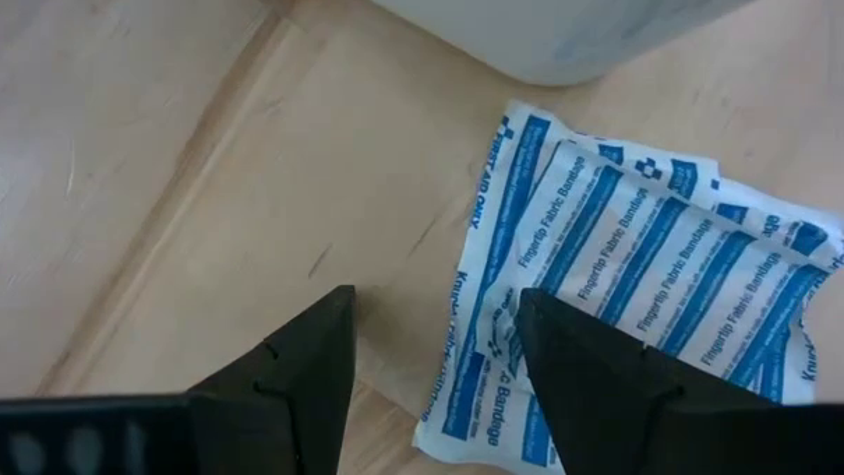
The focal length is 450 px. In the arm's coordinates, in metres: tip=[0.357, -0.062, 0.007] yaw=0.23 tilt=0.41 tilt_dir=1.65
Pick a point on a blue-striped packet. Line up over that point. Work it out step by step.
Blue-striped packet: pixel (650, 263)
Spot straight below the gripper: (442, 306)
Error right in the image ≈ 0.050 m
Error up in the image ≈ 0.010 m
Image right, in the arm's axes = (cos(yaw), sin(yaw)) = (cos(0.23), sin(0.23)) = (0.974, 0.228)
Image up, in the arm's axes = (-sin(yaw), cos(yaw)) = (-0.228, 0.974)
Move = error right · image right + error up · image up = 0.050 · (0.974, 0.228) + 0.010 · (-0.228, 0.974) = (0.046, 0.021) m
New position = tip + move = (0.357, -0.062) + (0.046, 0.021) = (0.403, -0.041) m
Length of the move = √(0.046² + 0.021²) = 0.051 m
Lined up already (within 0.02 m)? 0.051 ≥ 0.02, so no
